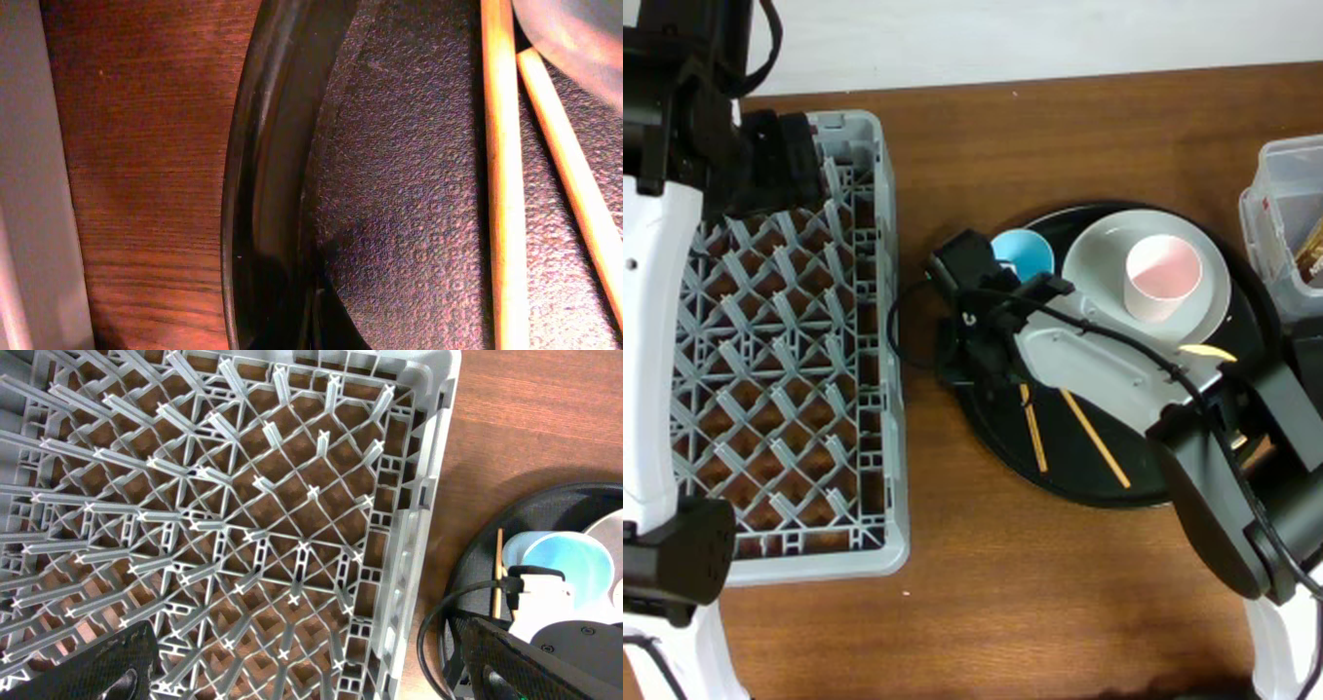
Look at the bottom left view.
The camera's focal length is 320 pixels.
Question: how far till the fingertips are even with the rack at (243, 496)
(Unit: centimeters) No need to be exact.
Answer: Approximately 30 cm.

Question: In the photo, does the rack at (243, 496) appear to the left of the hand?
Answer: Yes.

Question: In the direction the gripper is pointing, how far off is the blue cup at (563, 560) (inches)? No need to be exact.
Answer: Approximately 8 in.

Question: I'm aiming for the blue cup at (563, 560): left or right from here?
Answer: Right.

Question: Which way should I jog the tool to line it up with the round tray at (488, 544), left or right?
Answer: Right.

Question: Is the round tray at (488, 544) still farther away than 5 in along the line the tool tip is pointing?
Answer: Yes.

